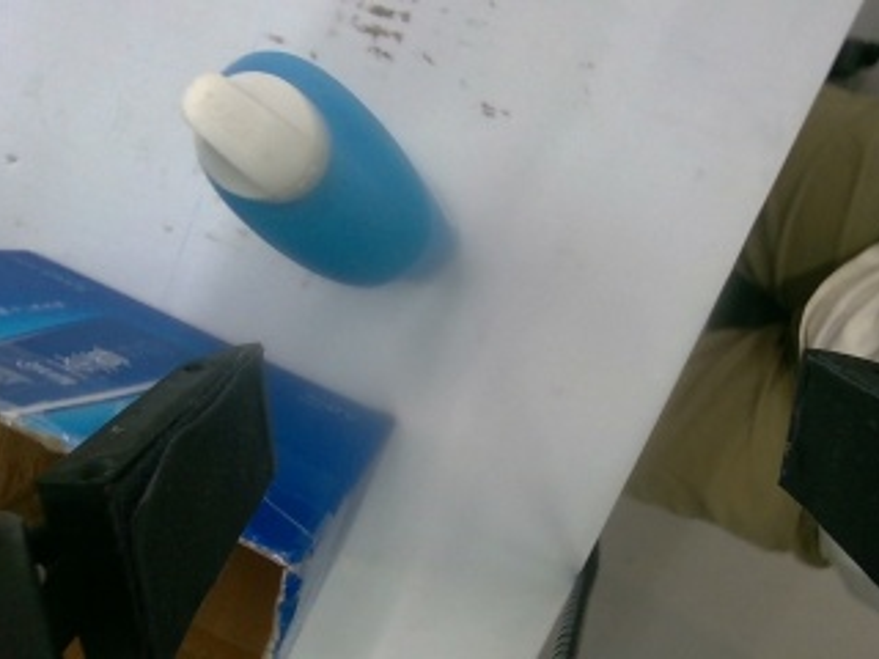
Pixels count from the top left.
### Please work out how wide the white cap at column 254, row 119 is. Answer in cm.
3.2 centimeters.

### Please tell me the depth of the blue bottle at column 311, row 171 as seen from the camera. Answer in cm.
16.1 centimeters.

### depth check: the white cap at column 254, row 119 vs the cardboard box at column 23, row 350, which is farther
The cardboard box.

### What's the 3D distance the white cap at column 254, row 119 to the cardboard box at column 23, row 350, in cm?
16.2 centimeters.

